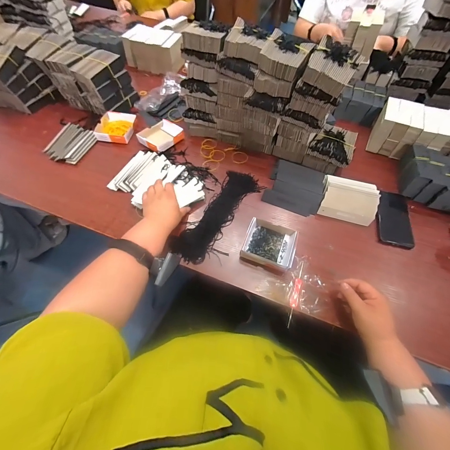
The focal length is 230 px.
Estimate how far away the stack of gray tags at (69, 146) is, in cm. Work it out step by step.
Opposite edges: (86, 129), (56, 161)
Physical size parallel to the image plane ≈ 13.8 cm
Size in pixels = sqrt((86 - 56)^2 + (161 - 129)^2) = 44 px
Depth = focal length * physical size / size in pixels = 230 * 13.8 / 44 = 72.1 cm
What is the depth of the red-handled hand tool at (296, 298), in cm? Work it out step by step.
Opposite edges: (302, 260), (287, 328)
Physical size parallel to the image plane ≈ 14.8 cm
Size in pixels = sqrt((302 - 287)^2 + (328 - 260)^2) = 70 px
Depth = focal length * physical size / size in pixels = 230 * 14.8 / 70 = 48.6 cm
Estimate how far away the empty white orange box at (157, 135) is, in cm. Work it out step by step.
Opposite edges: (144, 146), (179, 126)
Physical size parallel to the image plane ≈ 12.7 cm
Size in pixels = sqrt((179 - 144)^2 + (146 - 126)^2) = 40 px
Depth = focal length * physical size / size in pixels = 230 * 12.7 / 40 = 73.0 cm
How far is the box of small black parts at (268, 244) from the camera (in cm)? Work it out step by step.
Opposite edges: (244, 238), (294, 254)
Physical size parallel to the image plane ≈ 12.2 cm
Size in pixels = sqrt((294 - 244)^2 + (254 - 238)^2) = 52 px
Depth = focal length * physical size / size in pixels = 230 * 12.2 / 52 = 54.0 cm
